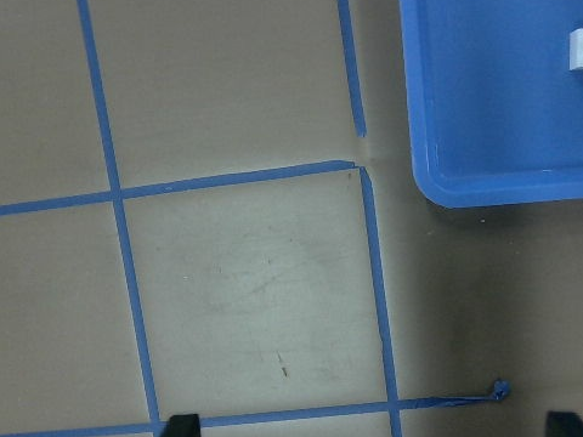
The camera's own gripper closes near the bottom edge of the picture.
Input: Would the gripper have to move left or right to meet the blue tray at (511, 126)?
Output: Right!
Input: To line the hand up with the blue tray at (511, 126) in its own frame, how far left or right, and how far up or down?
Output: Right: 5.8 in, up: 3.9 in.
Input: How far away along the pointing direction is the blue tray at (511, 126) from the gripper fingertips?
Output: Approximately 14.3 in.
